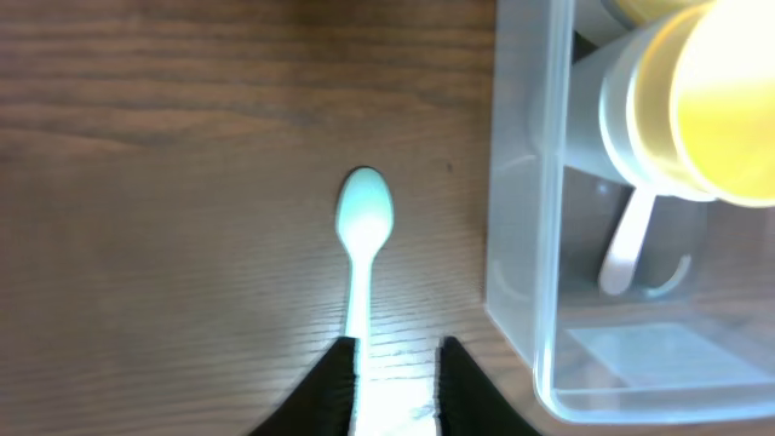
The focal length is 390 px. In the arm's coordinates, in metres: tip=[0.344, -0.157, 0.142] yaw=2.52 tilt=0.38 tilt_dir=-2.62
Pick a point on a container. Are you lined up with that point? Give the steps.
Container: at (652, 356)
Spot straight below the gripper: (349, 245)
Error right in the image ≈ 0.179 m
Error up in the image ≈ -0.065 m
Image right, in the arm's axes = (cos(yaw), sin(yaw)) = (cos(2.52), sin(2.52)) = (-0.813, 0.582)
Image up, in the arm's axes = (-sin(yaw), cos(yaw)) = (-0.582, -0.813)
Move = error right × image right + error up × image up = 0.179 × (-0.813, 0.582) + (-0.065) × (-0.582, -0.813) = (-0.108, 0.157) m
Target = tip + move = (0.344, -0.157) + (-0.108, 0.157) = (0.236, 0.000) m
Length of the move = √((-0.108)² + 0.157²) = 0.191 m
Lined up (within 0.02 m)? 0.191 ≥ 0.02, so no
